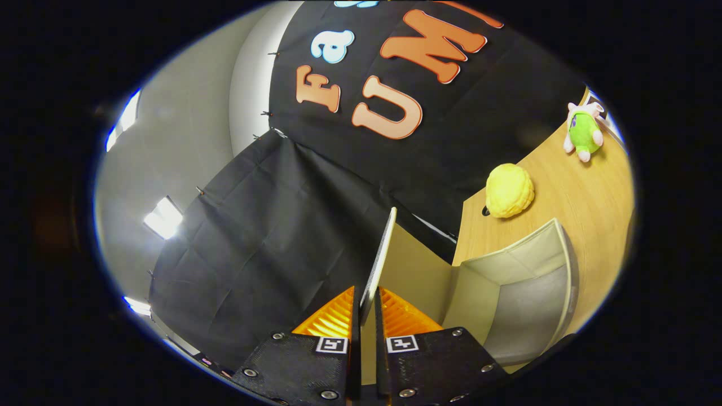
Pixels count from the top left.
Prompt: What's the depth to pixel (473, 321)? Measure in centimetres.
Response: 19.8 centimetres.

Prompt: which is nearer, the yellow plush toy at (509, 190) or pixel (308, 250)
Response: the yellow plush toy at (509, 190)

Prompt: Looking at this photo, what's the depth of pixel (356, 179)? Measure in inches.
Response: Its depth is about 40.3 inches.

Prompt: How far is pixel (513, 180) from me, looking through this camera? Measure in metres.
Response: Depth: 0.355 metres.

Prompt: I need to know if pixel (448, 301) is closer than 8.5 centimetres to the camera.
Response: No

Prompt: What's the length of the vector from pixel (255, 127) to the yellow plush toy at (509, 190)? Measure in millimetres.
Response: My estimate is 1835 millimetres.

